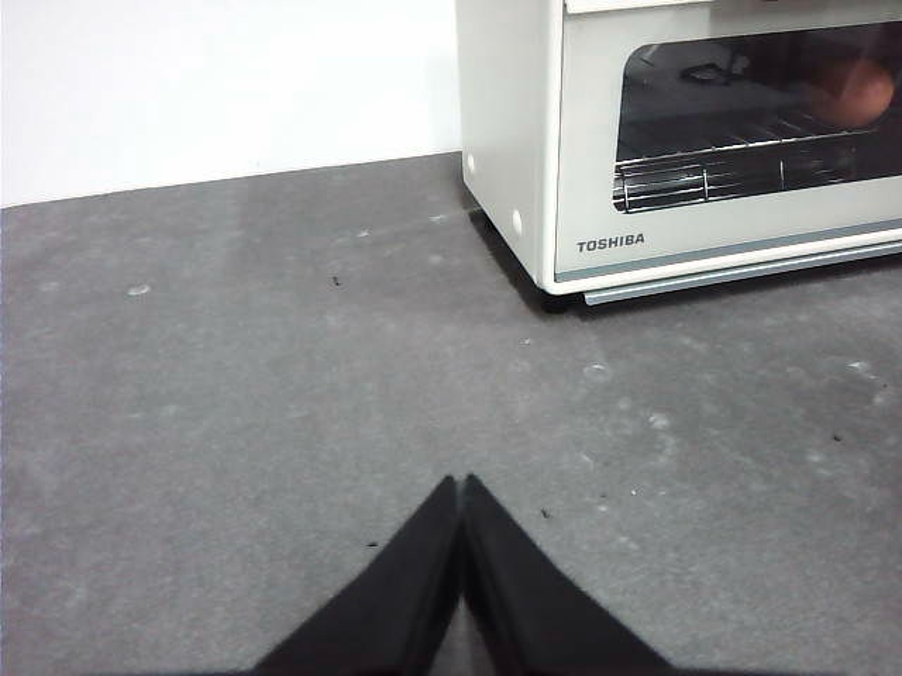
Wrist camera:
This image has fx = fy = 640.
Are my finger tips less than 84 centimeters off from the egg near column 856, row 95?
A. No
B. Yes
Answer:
B
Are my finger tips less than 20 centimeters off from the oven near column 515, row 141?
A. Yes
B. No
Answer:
B
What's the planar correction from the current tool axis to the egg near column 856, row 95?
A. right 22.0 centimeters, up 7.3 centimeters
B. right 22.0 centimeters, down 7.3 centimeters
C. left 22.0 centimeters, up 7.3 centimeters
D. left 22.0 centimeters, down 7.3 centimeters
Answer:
A
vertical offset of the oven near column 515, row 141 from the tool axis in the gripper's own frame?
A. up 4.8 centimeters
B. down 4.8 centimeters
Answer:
A
